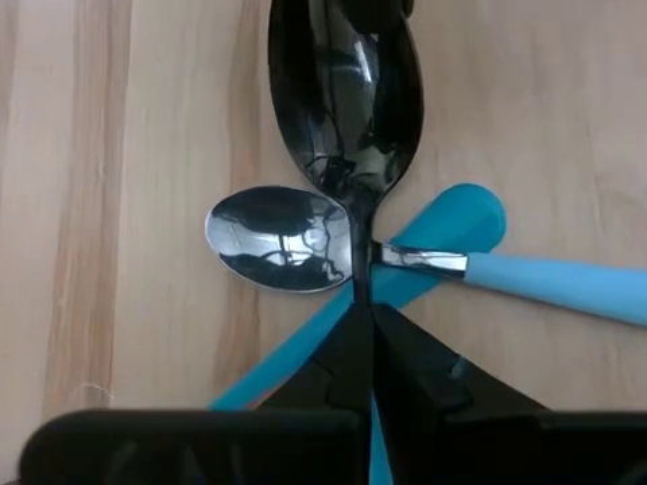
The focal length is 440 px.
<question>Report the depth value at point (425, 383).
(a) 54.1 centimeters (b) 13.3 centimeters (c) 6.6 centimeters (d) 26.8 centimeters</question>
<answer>(c) 6.6 centimeters</answer>
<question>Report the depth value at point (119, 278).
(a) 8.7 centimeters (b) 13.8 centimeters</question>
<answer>(b) 13.8 centimeters</answer>
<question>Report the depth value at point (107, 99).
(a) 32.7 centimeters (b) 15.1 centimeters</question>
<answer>(b) 15.1 centimeters</answer>
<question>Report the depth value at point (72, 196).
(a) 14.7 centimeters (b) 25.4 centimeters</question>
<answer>(a) 14.7 centimeters</answer>
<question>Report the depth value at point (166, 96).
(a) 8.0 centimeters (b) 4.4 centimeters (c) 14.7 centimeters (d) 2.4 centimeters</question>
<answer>(c) 14.7 centimeters</answer>
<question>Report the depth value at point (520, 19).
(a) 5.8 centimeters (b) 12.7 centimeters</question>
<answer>(b) 12.7 centimeters</answer>
